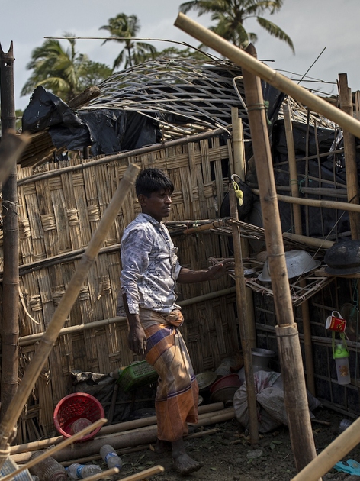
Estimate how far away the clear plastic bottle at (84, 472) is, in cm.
484.4
